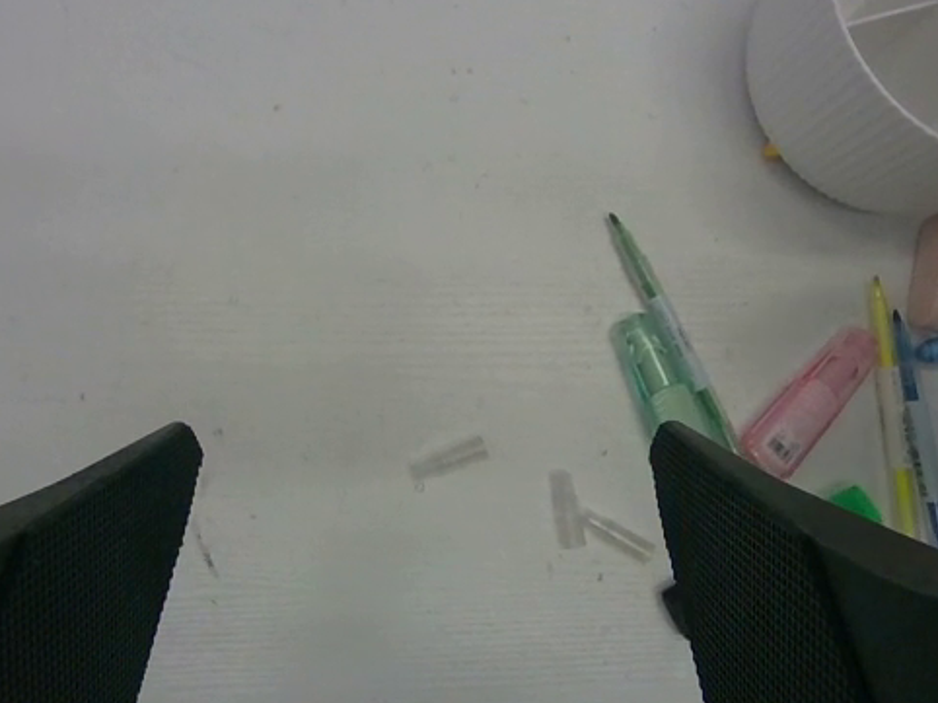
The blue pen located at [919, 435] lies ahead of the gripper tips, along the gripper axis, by 131 millimetres.
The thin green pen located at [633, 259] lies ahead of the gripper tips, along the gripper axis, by 193 millimetres.
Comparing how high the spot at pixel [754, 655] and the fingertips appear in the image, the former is lower.
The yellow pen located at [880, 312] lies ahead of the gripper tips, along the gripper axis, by 178 millimetres.
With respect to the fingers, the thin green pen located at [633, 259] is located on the right.
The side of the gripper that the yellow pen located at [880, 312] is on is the right.
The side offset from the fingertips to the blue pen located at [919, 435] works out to 233 millimetres right.
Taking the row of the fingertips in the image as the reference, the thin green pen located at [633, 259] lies above it.
